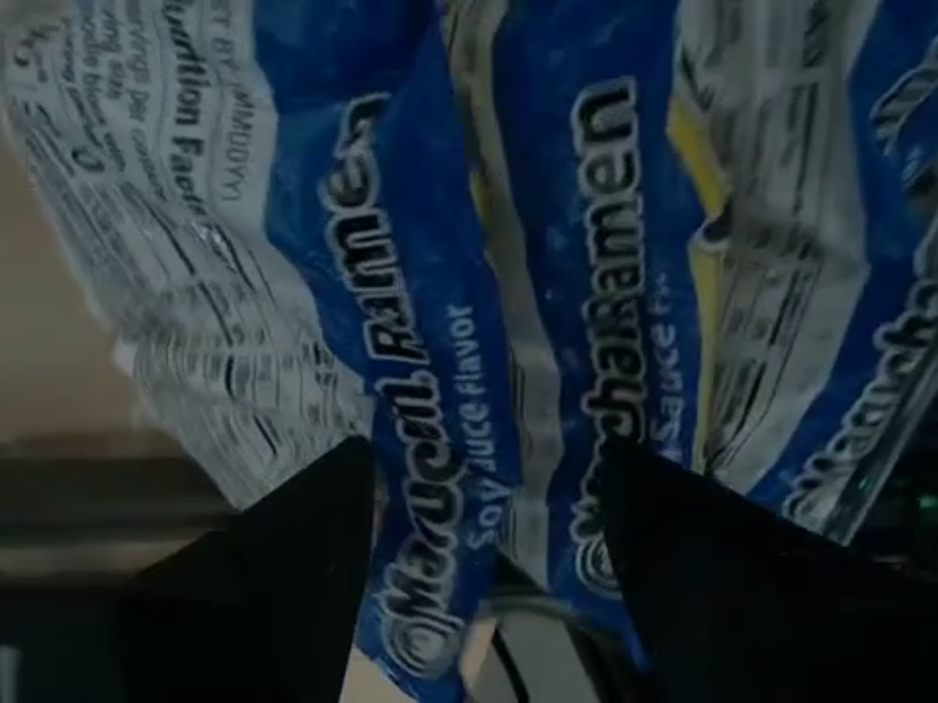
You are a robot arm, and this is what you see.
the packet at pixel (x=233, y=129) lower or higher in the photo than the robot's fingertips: higher
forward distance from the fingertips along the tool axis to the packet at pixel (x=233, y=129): 0.9 cm
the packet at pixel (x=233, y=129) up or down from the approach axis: up
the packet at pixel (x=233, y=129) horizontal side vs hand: left
